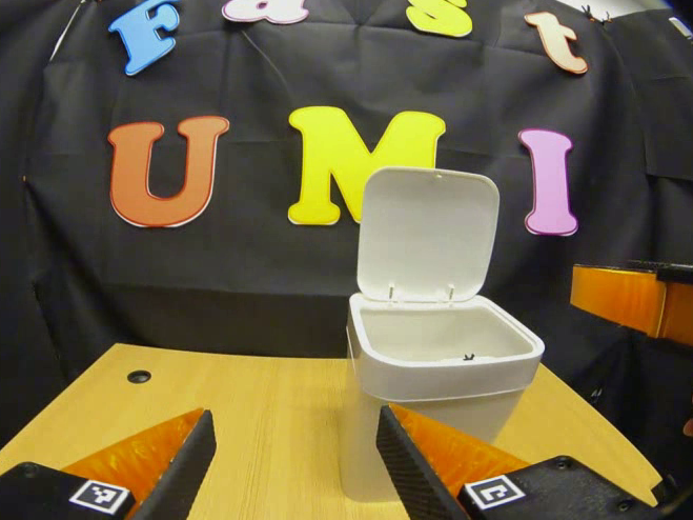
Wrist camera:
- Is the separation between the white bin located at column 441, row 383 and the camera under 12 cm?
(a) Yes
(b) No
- (b) No
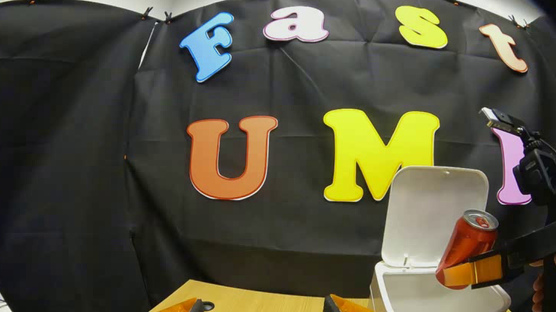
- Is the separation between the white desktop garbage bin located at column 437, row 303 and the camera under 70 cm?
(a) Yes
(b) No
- (a) Yes
